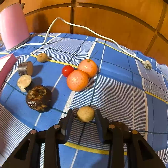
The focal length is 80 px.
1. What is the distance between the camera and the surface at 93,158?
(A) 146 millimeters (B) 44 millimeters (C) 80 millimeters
C
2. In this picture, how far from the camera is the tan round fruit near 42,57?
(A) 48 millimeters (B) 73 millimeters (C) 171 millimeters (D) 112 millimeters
C
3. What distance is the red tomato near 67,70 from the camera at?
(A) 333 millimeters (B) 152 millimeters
B
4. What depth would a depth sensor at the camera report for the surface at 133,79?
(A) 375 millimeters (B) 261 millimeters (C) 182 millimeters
C
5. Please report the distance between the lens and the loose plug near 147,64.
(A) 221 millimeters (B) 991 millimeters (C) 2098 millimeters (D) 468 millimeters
A
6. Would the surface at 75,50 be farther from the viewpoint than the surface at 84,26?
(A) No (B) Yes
A
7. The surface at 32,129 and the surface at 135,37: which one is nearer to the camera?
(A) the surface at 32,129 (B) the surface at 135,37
A
